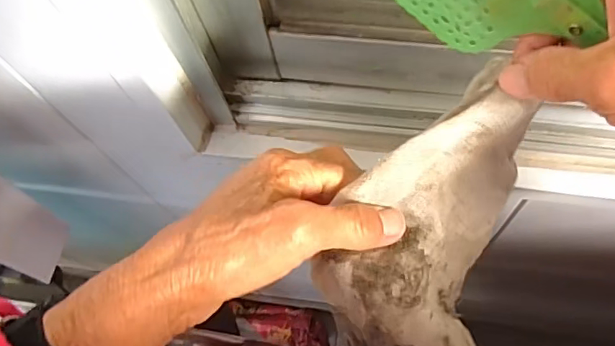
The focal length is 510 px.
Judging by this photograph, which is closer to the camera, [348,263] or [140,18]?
[348,263]

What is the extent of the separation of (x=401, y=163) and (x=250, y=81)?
254 millimetres

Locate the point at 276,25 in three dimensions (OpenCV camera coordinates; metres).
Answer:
(-0.023, -0.115, 0.397)

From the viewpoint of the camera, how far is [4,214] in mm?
452

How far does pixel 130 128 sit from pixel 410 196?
283mm

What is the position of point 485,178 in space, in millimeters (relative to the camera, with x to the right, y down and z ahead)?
(90, 3, 252)

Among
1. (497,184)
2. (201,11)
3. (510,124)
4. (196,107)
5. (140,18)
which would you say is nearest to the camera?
(510,124)

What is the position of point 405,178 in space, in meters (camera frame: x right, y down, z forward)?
(0.047, 0.003, 0.244)

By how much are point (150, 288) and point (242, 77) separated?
291mm

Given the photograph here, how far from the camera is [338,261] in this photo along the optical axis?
0.251 m

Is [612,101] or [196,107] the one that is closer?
[612,101]

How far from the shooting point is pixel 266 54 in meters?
0.424

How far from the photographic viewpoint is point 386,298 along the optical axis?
0.251 metres

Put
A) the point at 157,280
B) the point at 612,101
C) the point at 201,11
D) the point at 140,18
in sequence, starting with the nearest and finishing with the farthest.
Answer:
the point at 612,101 < the point at 157,280 < the point at 140,18 < the point at 201,11

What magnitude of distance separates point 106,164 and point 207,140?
5.37 inches

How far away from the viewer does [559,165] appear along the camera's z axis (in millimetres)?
417

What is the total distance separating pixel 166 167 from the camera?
504mm

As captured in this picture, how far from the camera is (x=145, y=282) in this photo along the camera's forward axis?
0.205 metres

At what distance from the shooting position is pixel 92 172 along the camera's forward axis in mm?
574

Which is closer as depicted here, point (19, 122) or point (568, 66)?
point (568, 66)

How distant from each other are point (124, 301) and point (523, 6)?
0.200 meters

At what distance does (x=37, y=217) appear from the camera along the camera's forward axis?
492 millimetres

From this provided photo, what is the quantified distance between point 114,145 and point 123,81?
12.9cm
